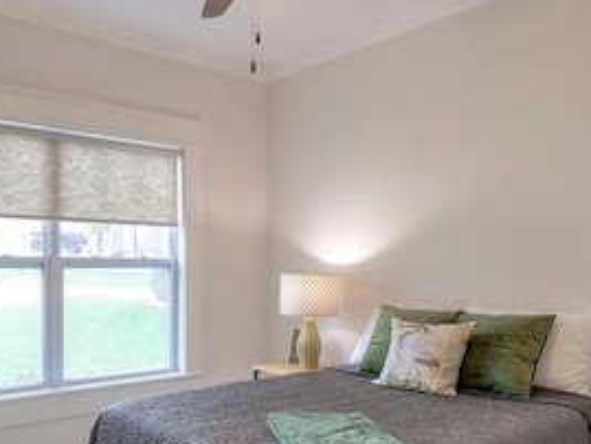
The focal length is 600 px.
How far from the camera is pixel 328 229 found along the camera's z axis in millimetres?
4102

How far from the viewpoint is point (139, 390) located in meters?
3.61

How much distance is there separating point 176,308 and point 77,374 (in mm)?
804

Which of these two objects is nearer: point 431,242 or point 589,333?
point 589,333

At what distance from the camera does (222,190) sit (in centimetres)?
424

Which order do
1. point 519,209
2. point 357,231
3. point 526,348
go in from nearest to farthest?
point 526,348 < point 519,209 < point 357,231

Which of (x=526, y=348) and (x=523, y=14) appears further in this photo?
(x=523, y=14)

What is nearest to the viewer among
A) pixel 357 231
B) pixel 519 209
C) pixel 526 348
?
pixel 526 348

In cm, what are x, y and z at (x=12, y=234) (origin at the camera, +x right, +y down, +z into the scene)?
(-162, 7, 322)

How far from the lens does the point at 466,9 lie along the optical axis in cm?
350

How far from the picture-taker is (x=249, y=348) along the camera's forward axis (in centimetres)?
432

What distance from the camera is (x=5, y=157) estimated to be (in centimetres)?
315

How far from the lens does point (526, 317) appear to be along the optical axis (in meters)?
2.88

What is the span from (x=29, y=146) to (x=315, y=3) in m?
1.78

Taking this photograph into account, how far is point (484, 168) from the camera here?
338 centimetres

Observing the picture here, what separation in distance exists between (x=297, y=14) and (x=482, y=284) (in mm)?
1833

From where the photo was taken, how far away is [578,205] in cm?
304

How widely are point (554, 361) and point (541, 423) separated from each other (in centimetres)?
63

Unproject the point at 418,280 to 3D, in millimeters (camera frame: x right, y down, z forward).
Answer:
(686, 354, 3594)

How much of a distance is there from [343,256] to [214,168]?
1081 millimetres

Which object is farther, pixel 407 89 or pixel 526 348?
pixel 407 89

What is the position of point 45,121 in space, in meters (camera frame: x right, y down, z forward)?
(-1.42, -0.56, 3.26)

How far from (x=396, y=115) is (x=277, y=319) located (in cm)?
166
